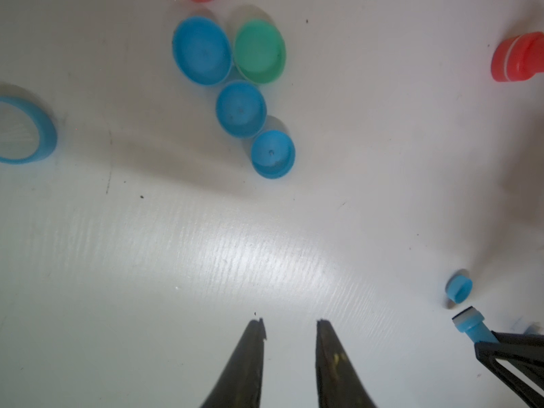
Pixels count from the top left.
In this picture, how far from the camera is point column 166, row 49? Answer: Around 11.0cm.
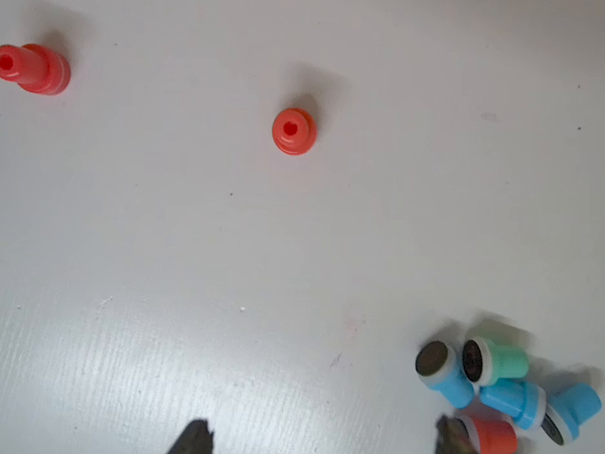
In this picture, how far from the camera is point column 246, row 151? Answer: Around 26.8cm.
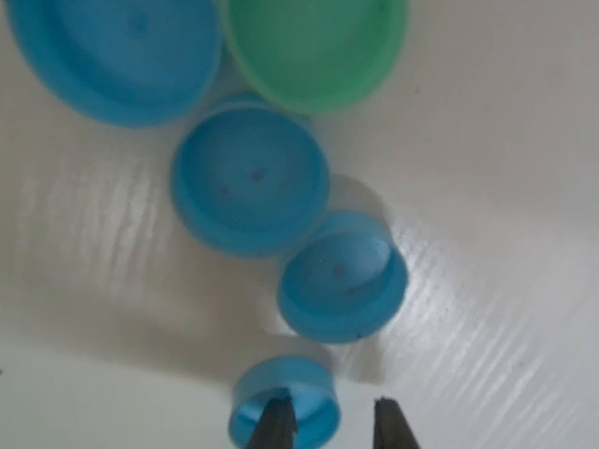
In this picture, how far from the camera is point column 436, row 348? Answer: Around 10.0cm.
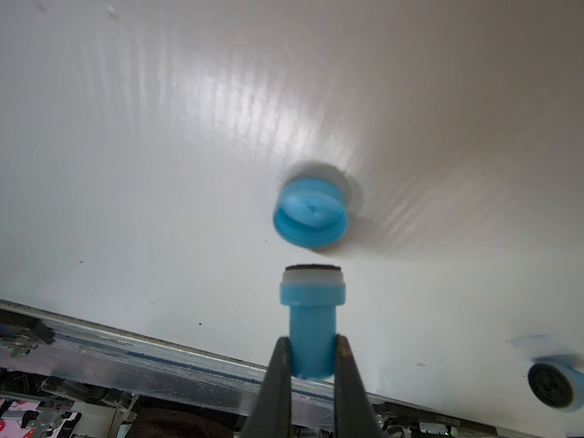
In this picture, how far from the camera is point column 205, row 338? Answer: Around 22.0cm.
